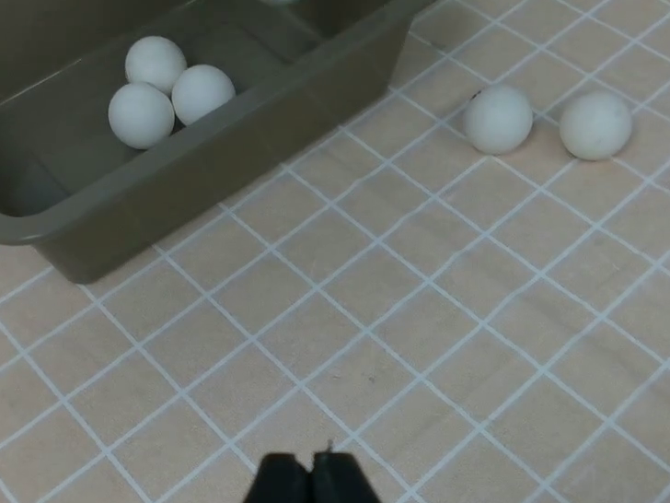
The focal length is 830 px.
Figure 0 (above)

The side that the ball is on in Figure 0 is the right.
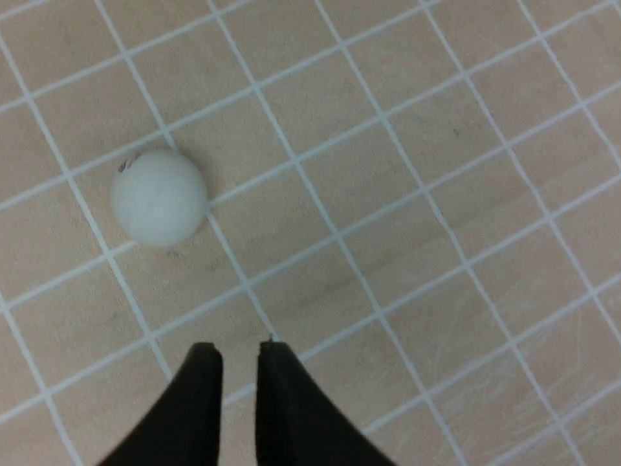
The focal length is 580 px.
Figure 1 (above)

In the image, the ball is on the left.
